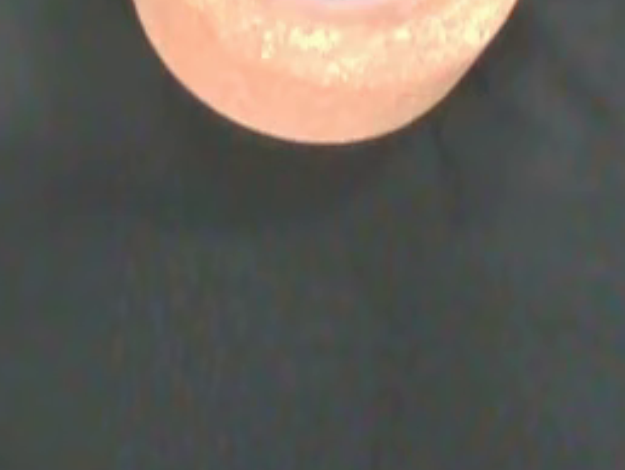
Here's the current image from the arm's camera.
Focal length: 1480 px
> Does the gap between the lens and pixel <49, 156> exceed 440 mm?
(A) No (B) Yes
(A) No
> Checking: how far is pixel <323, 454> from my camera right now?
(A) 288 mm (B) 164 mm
(A) 288 mm
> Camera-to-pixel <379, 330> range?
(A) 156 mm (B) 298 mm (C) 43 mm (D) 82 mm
(B) 298 mm
